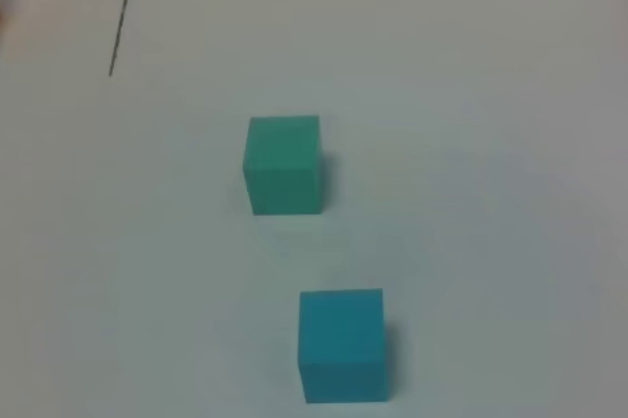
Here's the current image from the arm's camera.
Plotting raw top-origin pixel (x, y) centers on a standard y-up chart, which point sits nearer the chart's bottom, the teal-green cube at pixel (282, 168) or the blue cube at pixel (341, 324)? the teal-green cube
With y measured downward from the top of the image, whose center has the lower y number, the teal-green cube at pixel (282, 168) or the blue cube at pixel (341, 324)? the teal-green cube
